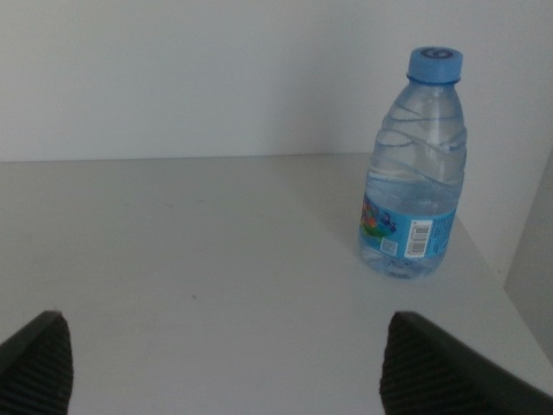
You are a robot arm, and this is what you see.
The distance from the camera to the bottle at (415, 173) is 14.0 in.
